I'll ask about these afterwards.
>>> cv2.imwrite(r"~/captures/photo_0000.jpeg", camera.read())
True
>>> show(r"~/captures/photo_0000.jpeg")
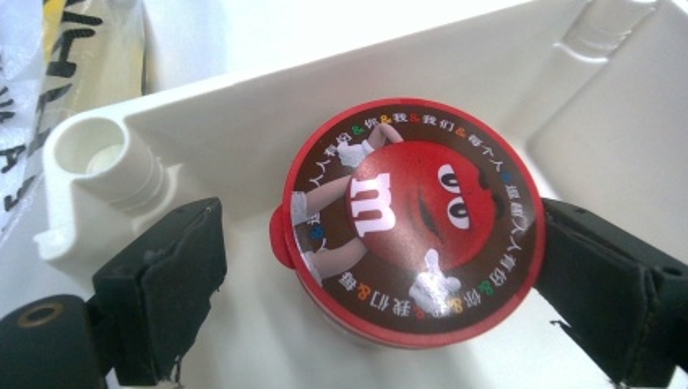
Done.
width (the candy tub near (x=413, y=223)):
6.3 centimetres
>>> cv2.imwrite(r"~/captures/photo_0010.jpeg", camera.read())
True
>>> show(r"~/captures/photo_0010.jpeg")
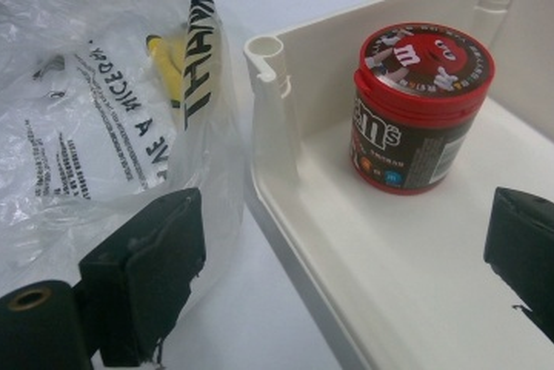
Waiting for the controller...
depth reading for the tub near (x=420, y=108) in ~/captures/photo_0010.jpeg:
14.8 centimetres
